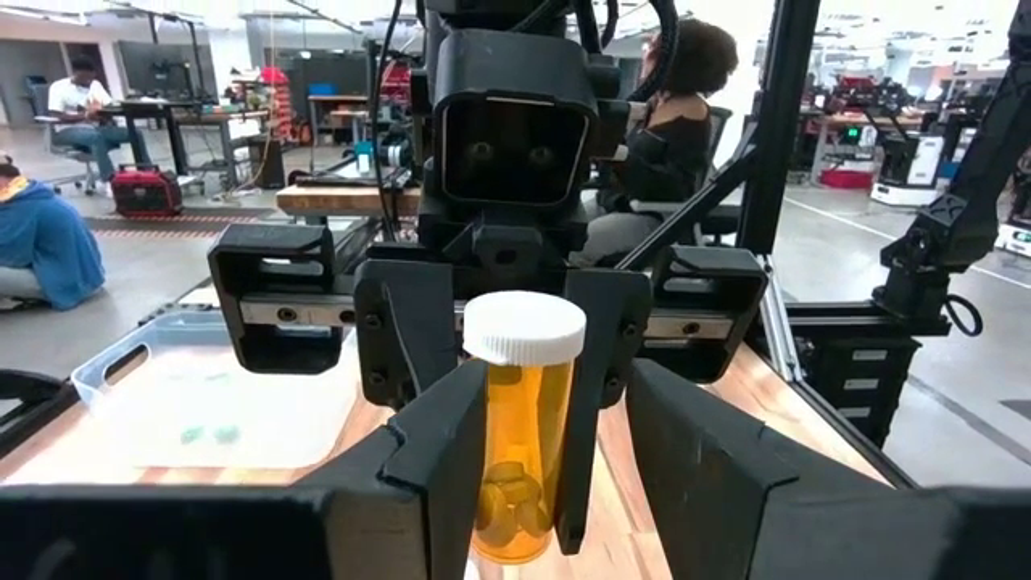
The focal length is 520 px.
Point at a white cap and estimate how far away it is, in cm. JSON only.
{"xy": [524, 324], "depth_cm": 12.0}
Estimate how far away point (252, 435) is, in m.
0.468
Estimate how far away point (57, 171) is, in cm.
465.5
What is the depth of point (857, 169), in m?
5.339
